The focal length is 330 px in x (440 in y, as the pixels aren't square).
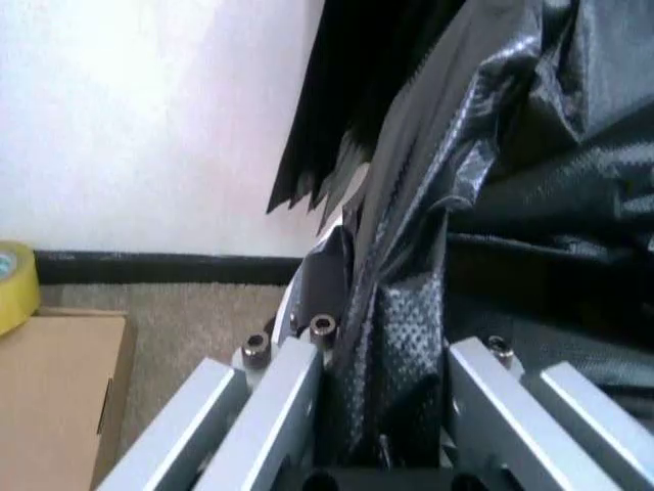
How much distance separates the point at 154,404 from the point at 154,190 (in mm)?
219

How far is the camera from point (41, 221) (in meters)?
0.434

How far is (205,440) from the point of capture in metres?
0.072

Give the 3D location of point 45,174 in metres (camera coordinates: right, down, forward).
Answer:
(-0.337, -0.067, 0.395)

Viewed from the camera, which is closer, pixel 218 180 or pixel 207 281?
pixel 218 180

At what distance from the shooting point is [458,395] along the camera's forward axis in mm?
83

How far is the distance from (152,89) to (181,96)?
2.9 centimetres

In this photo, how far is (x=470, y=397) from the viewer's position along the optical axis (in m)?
0.079

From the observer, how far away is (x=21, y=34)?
0.310 m

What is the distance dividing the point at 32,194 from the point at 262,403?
0.493 metres

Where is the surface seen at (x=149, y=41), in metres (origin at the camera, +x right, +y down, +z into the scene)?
(-0.176, -0.156, 0.330)

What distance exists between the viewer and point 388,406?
84 mm

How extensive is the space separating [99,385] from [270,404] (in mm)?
424

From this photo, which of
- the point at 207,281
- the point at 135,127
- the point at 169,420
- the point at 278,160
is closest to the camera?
the point at 169,420

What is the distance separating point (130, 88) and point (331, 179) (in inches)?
9.04

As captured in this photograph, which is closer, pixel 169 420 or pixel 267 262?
pixel 169 420

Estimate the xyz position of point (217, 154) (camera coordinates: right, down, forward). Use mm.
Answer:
(-136, -89, 418)

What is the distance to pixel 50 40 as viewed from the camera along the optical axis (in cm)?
31.6

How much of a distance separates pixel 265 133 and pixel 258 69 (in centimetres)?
6.4

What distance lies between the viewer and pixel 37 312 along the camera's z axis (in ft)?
1.379

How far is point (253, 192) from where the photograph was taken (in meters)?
0.467

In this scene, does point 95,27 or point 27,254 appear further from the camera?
point 27,254

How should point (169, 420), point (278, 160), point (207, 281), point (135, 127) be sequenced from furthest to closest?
1. point (207, 281)
2. point (278, 160)
3. point (135, 127)
4. point (169, 420)
